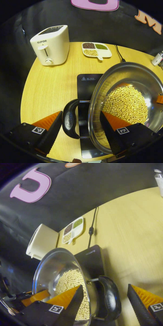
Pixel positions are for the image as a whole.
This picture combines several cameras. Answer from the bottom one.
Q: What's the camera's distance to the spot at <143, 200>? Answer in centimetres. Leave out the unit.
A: 26.3
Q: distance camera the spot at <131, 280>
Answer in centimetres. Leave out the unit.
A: 16.9
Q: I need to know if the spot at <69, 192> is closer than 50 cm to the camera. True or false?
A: True
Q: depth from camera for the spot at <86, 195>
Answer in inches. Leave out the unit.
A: 15.5
